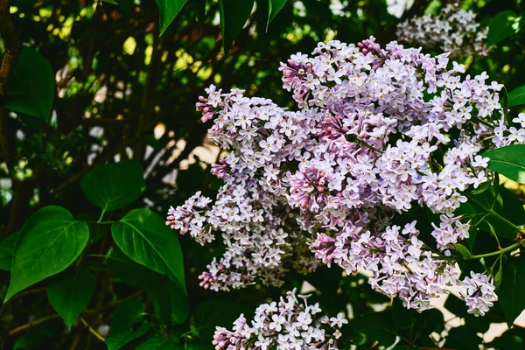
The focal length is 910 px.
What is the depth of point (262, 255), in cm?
65.5
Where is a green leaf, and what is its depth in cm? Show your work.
Position in the image: (45, 247)
Endpoints: (4, 302), (72, 215)
Span in the image = sqrt((72 - 4)^2 + (302 - 215)^2) = 110 px
True span ≈ 8.2 cm
Depth = focal length * true span / span in the image = 910 * 8.2 / 110 = 67.8 cm
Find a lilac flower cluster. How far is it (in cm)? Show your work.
Position in the image: (350, 169)
Endpoints: (171, 227), (523, 116)
Span in the image = sqrt((523 - 171)^2 + (227 - 116)^2) = 369 px
True span ≈ 24.8 cm
Depth = focal length * true span / span in the image = 910 * 24.8 / 369 = 61.2 cm
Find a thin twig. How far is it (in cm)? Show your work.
Position in the image: (32, 324)
Endpoints: (9, 332), (58, 315)
Span in the image = sqrt((58 - 9)^2 + (332 - 315)^2) = 52 px
True span ≈ 5.0 cm
Depth = focal length * true span / span in the image = 910 * 5.0 / 52 = 87.5 cm
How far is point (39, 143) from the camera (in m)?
0.968
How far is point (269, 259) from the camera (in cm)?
65.2
